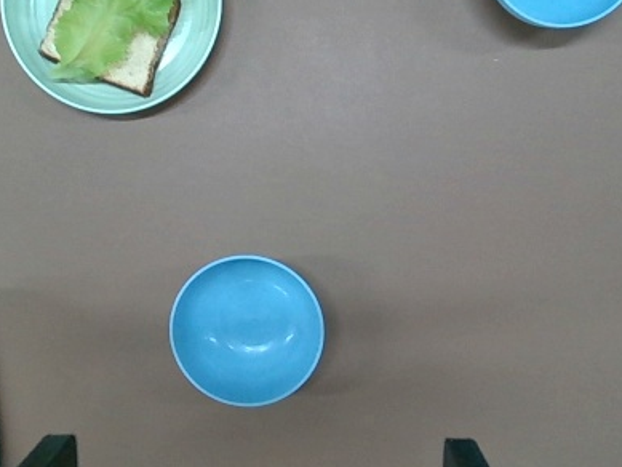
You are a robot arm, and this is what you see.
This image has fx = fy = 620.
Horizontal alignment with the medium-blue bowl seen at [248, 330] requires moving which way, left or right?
left
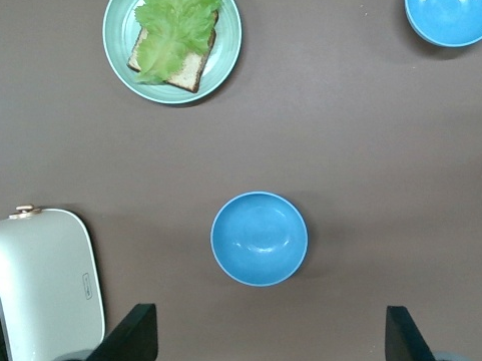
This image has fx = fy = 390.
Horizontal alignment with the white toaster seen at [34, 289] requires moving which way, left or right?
left
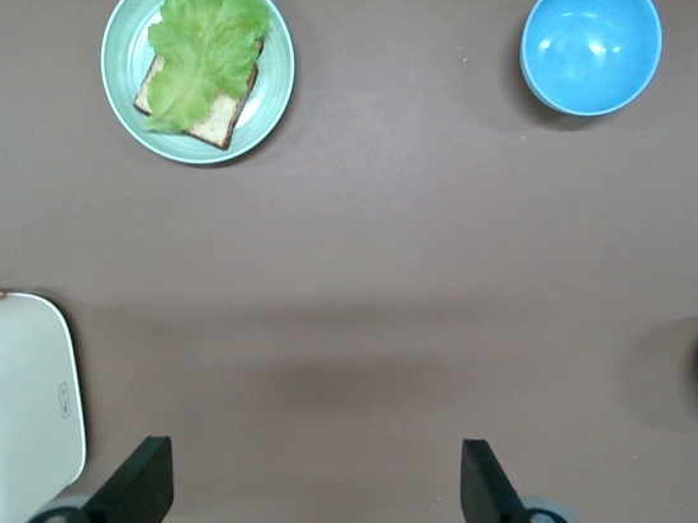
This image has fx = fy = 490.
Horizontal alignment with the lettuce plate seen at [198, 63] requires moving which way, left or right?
left
